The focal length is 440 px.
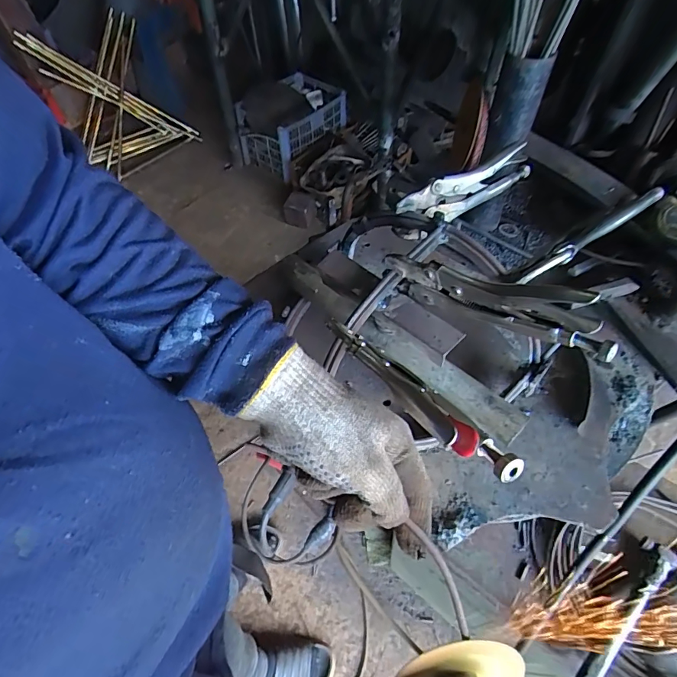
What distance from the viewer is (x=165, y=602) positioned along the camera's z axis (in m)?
0.246

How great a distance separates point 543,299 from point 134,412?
25.7cm

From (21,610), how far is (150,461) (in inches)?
3.63

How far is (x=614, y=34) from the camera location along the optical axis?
60.6 centimetres

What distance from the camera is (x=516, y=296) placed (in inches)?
11.67

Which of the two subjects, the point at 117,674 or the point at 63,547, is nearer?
the point at 63,547

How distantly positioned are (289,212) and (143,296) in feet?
5.322

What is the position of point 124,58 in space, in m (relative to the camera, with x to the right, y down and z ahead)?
(-0.981, -1.287, 2.032)

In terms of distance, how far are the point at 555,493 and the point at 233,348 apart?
0.968ft

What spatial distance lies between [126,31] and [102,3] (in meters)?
0.294

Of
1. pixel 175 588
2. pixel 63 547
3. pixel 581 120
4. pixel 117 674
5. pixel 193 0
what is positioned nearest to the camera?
pixel 63 547

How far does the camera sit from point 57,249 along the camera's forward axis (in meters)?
0.261

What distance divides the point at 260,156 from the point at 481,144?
1.668 m

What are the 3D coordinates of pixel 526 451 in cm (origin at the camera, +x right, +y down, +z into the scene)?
(16.9, 10.1, 39.6)

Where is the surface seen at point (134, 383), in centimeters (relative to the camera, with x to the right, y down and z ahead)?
(-12.3, 2.8, 26.8)

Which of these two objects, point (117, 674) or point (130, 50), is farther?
point (130, 50)

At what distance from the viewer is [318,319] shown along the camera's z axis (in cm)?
49.3

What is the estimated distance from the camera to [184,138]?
2211 mm

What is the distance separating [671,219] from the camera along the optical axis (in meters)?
0.531

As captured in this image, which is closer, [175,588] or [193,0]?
[175,588]

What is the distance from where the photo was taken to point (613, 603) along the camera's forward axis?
59.6 cm

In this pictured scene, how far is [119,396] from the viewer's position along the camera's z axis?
0.247 meters

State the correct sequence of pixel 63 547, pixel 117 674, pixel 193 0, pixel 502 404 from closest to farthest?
pixel 63 547 < pixel 117 674 < pixel 502 404 < pixel 193 0
